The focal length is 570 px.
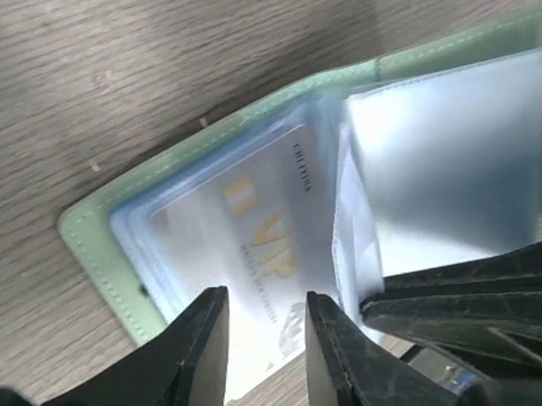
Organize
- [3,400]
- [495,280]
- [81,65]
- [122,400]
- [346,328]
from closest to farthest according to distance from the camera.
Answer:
[3,400] → [122,400] → [346,328] → [81,65] → [495,280]

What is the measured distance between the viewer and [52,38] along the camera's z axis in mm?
130

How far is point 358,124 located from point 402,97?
15 millimetres

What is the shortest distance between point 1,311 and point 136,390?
0.268 feet

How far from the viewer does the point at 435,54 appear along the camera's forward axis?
16.2 cm

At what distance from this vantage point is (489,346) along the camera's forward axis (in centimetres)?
17.2

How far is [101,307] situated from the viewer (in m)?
0.16

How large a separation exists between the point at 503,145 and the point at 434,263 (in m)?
0.05

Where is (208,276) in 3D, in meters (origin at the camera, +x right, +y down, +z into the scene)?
(-0.020, 0.024, 0.180)

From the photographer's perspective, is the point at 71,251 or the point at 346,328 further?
the point at 71,251

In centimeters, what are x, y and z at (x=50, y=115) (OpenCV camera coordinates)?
(-5.2, -2.1, 13.5)

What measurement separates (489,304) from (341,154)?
6.0cm

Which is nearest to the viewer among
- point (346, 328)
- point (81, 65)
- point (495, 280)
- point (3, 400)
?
point (3, 400)

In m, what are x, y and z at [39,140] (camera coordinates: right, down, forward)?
(-0.055, -0.015, 0.135)

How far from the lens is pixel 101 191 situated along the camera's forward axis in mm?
150

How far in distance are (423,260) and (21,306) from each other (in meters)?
0.13

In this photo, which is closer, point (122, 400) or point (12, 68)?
point (122, 400)

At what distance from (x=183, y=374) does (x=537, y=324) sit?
0.11 metres

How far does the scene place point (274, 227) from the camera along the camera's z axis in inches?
7.37

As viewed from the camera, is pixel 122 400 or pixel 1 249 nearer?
pixel 122 400

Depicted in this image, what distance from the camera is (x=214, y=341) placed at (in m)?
0.11

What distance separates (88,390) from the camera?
78 mm

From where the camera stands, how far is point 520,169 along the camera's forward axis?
178 millimetres
